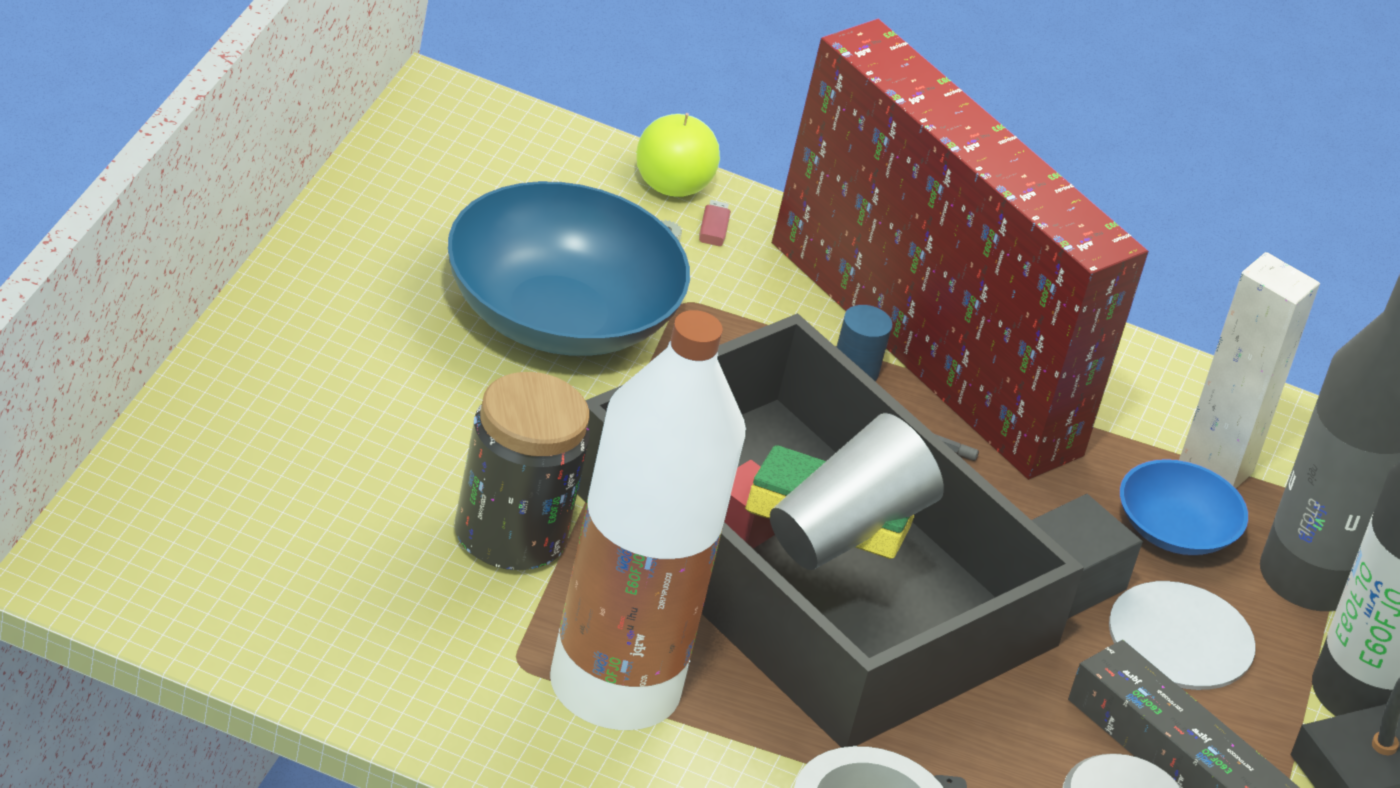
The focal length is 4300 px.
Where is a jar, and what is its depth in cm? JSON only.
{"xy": [522, 471], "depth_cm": 285.0}
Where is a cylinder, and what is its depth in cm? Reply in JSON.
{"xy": [865, 337], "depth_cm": 309.8}
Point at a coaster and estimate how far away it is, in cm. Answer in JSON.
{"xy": [1184, 633], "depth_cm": 298.2}
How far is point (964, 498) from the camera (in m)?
2.968
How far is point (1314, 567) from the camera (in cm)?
300.7
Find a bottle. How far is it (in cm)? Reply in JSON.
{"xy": [650, 534], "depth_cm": 270.6}
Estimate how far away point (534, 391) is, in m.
2.874
